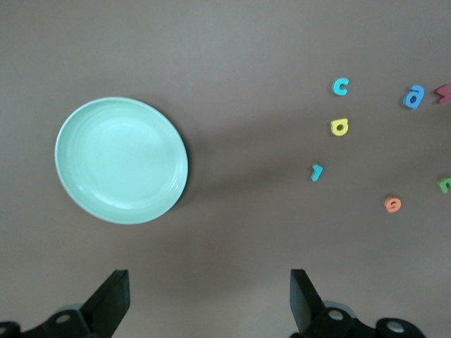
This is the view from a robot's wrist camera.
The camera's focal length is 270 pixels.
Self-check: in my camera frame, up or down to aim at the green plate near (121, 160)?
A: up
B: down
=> A
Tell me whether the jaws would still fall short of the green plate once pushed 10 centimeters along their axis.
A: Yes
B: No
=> A
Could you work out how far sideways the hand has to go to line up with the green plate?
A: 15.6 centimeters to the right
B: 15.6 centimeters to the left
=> B
